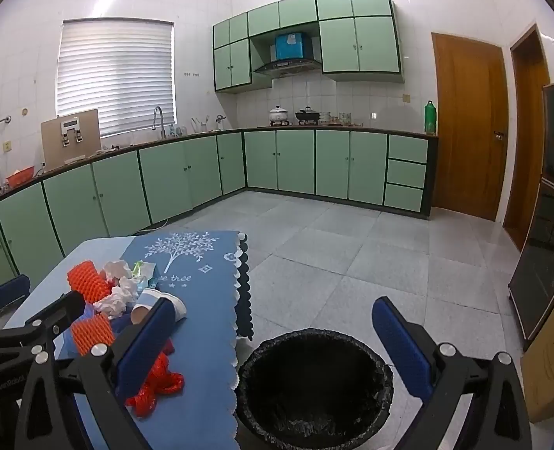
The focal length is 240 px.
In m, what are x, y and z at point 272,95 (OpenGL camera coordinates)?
(-0.060, 1.684, -2.794)

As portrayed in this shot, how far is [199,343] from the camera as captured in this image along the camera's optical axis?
1.020ft

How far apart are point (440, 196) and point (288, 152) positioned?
173.6 cm

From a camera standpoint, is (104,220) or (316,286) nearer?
(316,286)

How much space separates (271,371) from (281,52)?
2.899 meters

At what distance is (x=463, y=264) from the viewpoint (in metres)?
1.216

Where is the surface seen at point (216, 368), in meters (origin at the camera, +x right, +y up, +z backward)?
(-0.082, -0.193, -0.275)

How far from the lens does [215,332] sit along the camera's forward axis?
13.08 inches

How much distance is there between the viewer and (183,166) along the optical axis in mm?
2084

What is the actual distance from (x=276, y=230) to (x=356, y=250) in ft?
2.068

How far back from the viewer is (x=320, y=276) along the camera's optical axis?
1.274 meters

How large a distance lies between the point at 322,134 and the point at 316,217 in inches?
32.42

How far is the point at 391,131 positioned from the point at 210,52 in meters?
2.485

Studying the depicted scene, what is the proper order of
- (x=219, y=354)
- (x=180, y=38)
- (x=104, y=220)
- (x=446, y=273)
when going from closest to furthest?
1. (x=219, y=354)
2. (x=446, y=273)
3. (x=104, y=220)
4. (x=180, y=38)

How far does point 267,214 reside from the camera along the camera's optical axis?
2.164 metres

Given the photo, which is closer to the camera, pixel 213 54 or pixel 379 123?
pixel 379 123

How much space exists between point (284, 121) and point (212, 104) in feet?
3.355

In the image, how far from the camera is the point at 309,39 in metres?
2.171

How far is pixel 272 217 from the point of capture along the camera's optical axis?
209.1cm

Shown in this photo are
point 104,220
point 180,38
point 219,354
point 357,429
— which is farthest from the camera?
point 180,38

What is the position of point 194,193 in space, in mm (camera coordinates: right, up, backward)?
(-815, 317, -2257)

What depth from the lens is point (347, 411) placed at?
1.490 feet
